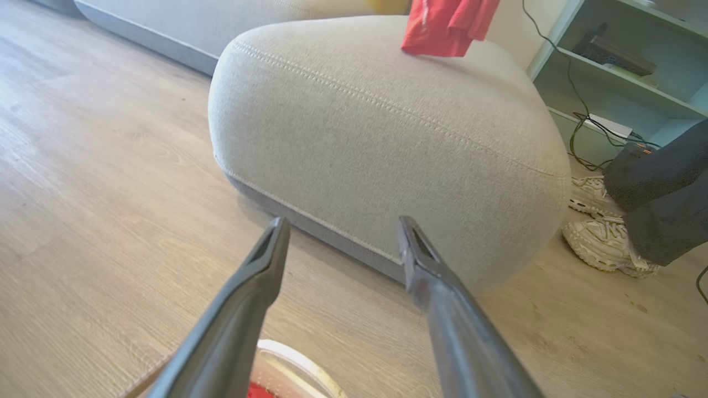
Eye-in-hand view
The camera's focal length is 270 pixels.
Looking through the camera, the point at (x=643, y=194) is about 78 centimeters away.
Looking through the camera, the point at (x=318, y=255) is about 55 centimeters away.
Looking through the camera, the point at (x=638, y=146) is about 115 centimeters away.
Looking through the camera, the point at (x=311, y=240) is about 57 centimeters away.
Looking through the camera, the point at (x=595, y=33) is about 111 centimeters away.
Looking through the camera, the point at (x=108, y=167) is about 58 centimeters away.
